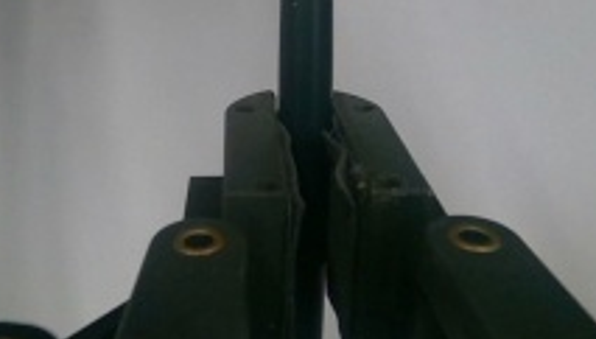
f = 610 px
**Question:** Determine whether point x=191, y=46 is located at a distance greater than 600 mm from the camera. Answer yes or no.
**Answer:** No

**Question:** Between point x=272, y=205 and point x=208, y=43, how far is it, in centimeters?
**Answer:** 20.1 cm

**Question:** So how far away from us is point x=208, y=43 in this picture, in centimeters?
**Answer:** 26.3 cm

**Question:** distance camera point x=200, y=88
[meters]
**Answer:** 0.254 m

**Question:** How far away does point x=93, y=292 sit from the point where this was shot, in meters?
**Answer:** 0.215 m

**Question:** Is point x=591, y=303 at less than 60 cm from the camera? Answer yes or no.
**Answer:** Yes

